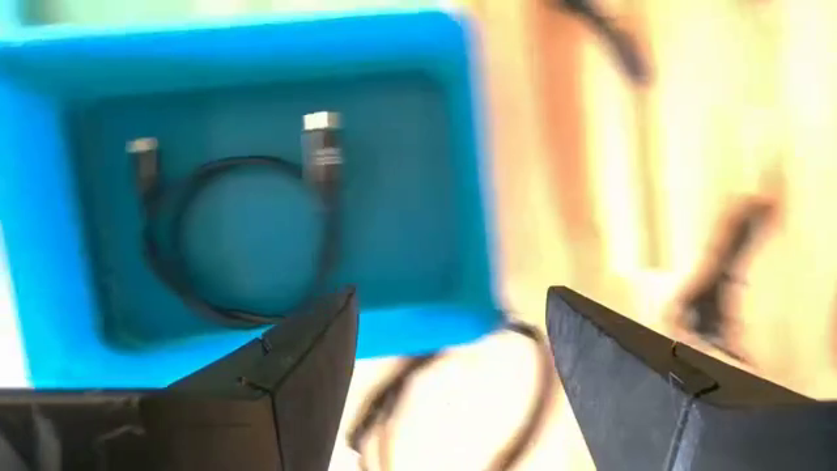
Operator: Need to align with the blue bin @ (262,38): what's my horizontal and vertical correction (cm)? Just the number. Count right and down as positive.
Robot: (-9.8, -8.0)
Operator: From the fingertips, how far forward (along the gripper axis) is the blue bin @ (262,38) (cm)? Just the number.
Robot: 15.7
